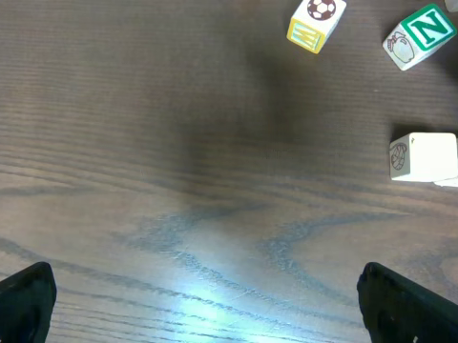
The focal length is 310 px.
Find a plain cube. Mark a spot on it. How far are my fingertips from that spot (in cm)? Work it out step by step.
Where the fingertips would meet: pixel (200, 281), depth: about 9.5 cm
Plain cube: pixel (423, 151), depth: about 20.7 cm
Ahead = object depth - fingertip depth = 20.7 - 9.5 = 11.2 cm
Right of the fingertips: about 14.9 cm
Down from the fingertips: about -4.7 cm
Distance = sqrt(ahead^2 + right^2 + down^2) = sqrt(11.2^2 + 14.9^2 + (-4.7)^2) = 19.2 cm
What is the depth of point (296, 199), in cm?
24.3
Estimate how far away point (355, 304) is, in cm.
22.7
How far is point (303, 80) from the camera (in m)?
0.256
